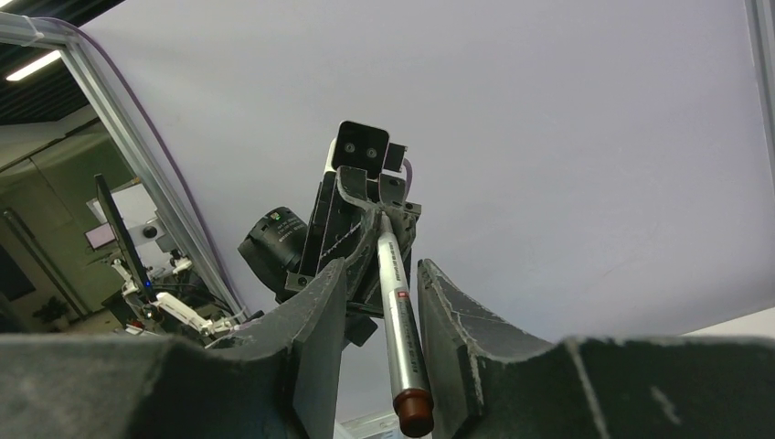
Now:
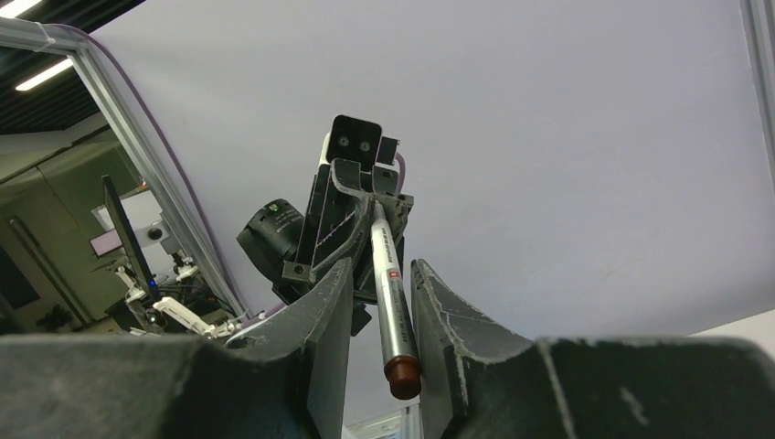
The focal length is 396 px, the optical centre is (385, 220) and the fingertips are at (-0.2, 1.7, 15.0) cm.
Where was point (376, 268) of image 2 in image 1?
[384, 285]
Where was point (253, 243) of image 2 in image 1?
[255, 254]
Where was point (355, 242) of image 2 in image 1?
[361, 256]
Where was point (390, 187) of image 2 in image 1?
[397, 195]
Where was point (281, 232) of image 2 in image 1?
[284, 242]
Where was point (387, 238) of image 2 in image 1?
[395, 253]
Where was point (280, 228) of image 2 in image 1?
[282, 237]
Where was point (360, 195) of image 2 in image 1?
[366, 206]
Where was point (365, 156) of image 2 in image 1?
[371, 163]
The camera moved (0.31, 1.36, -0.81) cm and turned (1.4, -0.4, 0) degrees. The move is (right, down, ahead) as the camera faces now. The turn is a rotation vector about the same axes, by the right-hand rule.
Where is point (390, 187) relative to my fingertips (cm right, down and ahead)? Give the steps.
In image 1: (397, 195)
Lens distortion: small
Corrected for the turn = (397, 195) rotated by (-1.4, 0.4, 0) degrees = (400, 205)
Shift in y = 205 − 187 = 18 px
Pixels from centre = 205 − 220 = -15 px
Depth = (focal length × move down − pixels from centre × move ahead) / shift = (396 × 1.36 − (-15) × (-0.81)) / 18 = (538.56 − 12.15) / 18 = 526.41 / 18 = 29.2 cm
Right of the camera = (x − centre x) × depth / focal length = (390 − 385) × 29.2 / 396 = 0.4 cm
Down from the camera = (y − centre y) × depth / focal length = (187 − 220) × 29.2 / 396 = -2.4 cm
From the fingertips = (right, down, depth) − fingertips = (0.4, -2.4, 29.2) − (-0.2, 1.7, 15.0) = (0.6, -4.1, 14.2) cm
Would the fingertips close on that exact spot? no
